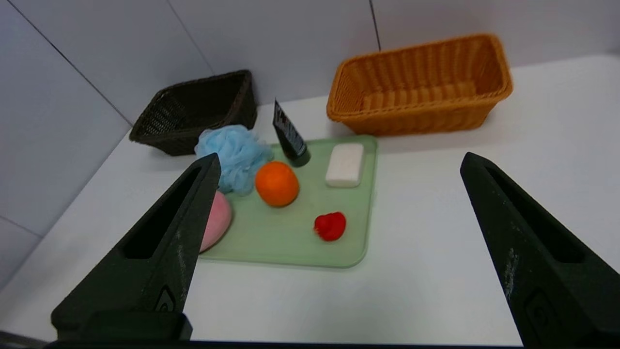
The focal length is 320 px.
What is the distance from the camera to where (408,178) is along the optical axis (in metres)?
0.513

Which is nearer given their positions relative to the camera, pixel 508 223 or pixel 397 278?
pixel 508 223

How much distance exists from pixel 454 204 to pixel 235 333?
14.18 inches

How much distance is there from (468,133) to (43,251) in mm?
907

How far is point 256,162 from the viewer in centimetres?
60.9

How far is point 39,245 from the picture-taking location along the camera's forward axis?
0.711m

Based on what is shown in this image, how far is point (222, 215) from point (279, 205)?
9.9 cm

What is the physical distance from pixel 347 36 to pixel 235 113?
274 mm

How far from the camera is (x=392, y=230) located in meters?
0.461

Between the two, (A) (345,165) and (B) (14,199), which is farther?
(B) (14,199)

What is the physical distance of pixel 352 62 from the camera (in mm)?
645

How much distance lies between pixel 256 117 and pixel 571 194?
0.636 m

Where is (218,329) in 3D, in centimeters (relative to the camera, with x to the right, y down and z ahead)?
(-13.4, 21.4, 44.6)

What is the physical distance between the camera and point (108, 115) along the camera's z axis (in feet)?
2.934

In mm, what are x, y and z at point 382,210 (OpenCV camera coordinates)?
(108, 49, 488)

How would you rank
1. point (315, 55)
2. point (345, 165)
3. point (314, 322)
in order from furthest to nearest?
point (315, 55), point (345, 165), point (314, 322)

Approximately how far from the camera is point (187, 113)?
851mm

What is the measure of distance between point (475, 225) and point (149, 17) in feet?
2.412

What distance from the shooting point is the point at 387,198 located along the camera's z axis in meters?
0.501

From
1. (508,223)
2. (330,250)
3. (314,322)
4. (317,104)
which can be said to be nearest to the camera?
(508,223)

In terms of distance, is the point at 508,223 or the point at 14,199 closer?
the point at 508,223

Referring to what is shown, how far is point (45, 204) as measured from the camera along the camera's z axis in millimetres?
761

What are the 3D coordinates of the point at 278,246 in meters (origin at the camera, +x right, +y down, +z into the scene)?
(-0.055, 0.108, 0.503)
